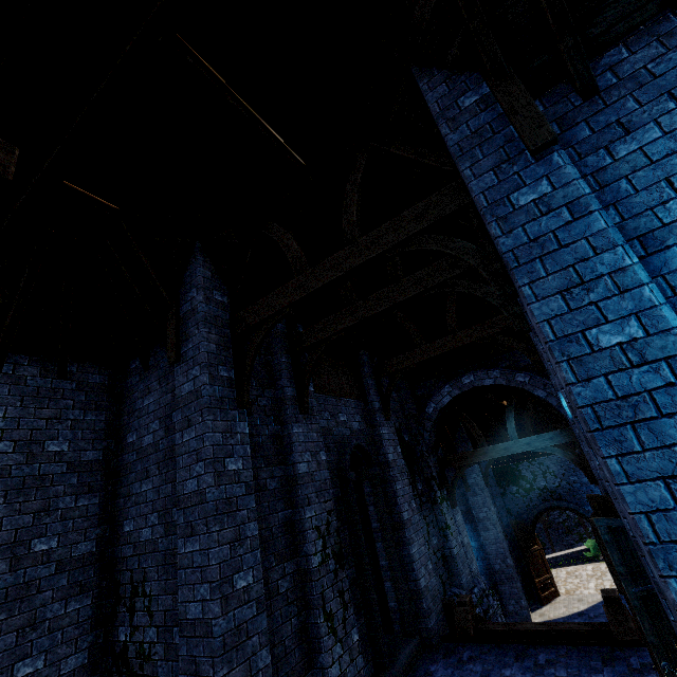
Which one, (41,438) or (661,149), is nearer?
(661,149)

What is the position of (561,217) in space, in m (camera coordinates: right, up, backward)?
(1.97, 1.07, -3.00)

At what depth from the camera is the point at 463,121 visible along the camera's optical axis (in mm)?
3770

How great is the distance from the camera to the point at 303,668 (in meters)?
5.10

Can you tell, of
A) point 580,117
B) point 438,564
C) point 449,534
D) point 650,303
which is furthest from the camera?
point 449,534

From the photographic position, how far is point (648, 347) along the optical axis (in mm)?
2473

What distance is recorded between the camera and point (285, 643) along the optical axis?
5012mm

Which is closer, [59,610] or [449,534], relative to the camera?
[59,610]

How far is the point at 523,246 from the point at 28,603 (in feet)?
27.1

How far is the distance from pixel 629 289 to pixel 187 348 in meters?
5.76

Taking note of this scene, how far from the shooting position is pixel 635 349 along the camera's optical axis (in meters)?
2.51

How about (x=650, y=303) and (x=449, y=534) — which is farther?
(x=449, y=534)

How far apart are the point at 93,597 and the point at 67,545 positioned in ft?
3.25

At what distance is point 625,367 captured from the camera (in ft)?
8.27

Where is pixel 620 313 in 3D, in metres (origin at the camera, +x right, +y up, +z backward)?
(2.17, 0.19, -2.61)

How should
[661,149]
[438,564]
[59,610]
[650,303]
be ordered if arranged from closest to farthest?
[650,303] < [661,149] < [59,610] < [438,564]

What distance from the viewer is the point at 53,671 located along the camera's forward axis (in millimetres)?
5059

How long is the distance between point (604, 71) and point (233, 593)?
7.23 m

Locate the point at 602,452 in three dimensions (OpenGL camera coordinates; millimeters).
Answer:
(1936, -834, -2482)

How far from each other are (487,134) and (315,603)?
696cm

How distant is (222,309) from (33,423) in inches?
151

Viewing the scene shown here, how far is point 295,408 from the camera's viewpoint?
6.84 metres

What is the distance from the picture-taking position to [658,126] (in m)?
3.00
